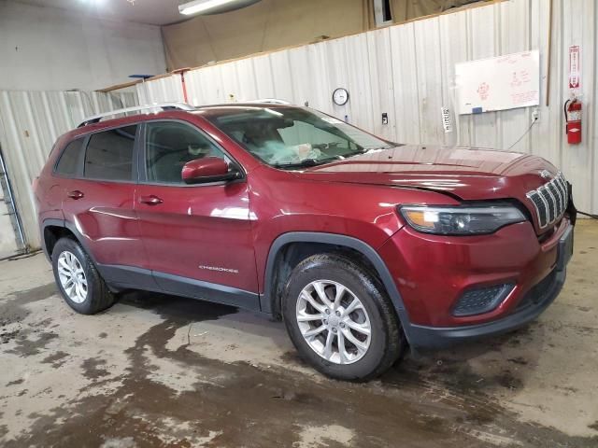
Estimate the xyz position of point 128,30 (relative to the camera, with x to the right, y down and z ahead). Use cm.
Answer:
(-350, -397, 966)

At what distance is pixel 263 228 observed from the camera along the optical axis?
262 centimetres

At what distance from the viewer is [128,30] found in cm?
966

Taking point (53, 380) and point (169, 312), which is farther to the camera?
point (169, 312)

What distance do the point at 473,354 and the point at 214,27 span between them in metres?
9.16

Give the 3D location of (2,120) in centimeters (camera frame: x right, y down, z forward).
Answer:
(-454, -158, 721)

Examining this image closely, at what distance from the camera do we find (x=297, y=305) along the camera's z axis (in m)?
2.60

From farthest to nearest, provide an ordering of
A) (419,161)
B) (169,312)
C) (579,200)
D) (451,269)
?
1. (579,200)
2. (169,312)
3. (419,161)
4. (451,269)

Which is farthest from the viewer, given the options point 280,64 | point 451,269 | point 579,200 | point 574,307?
point 280,64

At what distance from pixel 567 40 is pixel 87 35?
7982mm

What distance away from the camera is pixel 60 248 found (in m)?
4.11

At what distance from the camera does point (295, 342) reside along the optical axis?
2.69m

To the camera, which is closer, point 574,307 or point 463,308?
point 463,308

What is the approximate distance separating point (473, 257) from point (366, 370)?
33.2 inches

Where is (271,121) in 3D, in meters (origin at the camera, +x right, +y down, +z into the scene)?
(-0.19, -0.71, 3.27)

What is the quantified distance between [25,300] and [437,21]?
5544 millimetres

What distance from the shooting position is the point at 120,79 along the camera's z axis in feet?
30.8

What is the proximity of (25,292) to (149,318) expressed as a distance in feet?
7.18

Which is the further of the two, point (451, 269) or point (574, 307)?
point (574, 307)

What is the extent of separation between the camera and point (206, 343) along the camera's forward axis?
3.31 meters

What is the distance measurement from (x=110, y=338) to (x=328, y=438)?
214 centimetres

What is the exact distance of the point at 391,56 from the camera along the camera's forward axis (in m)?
5.95

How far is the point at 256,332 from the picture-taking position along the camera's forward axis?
11.1 ft
